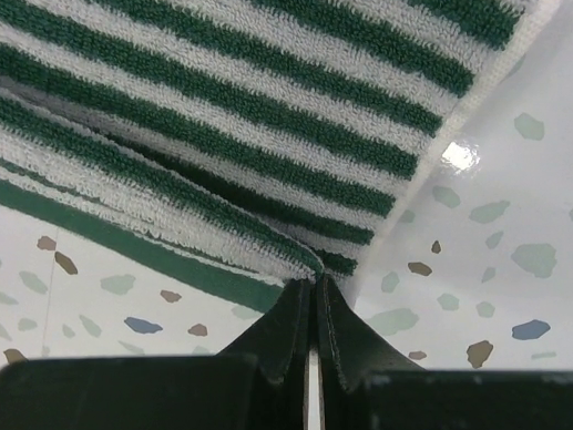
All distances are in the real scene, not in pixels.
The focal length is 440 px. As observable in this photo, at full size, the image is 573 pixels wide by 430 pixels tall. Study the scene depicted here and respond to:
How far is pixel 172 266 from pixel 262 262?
0.050 metres

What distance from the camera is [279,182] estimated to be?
0.513ft

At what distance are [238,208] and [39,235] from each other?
0.109m

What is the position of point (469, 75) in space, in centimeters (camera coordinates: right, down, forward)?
(5.5, -4.2, 12.8)

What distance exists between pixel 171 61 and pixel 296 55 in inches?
1.56

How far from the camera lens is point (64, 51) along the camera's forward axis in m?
0.145

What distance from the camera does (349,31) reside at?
0.415 ft

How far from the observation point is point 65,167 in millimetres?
153

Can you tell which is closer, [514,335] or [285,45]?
[285,45]

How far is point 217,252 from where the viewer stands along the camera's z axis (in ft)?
0.514

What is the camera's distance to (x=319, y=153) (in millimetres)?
148

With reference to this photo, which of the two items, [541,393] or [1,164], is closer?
[541,393]

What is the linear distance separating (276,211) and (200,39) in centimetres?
6.3

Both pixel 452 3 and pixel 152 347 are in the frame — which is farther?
pixel 152 347

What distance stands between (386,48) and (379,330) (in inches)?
4.99

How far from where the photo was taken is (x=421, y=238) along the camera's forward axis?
16.9 centimetres

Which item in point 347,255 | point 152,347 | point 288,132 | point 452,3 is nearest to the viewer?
point 452,3

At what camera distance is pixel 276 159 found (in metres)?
0.152

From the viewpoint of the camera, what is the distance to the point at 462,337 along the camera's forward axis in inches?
7.58

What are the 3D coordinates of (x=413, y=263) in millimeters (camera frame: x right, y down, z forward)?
(52, 20, 176)

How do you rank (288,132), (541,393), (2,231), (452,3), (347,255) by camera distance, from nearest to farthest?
(541,393) < (452,3) < (288,132) < (347,255) < (2,231)

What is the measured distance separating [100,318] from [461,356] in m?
0.183

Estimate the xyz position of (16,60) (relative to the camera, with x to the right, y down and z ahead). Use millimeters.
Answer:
(-89, -51, 151)
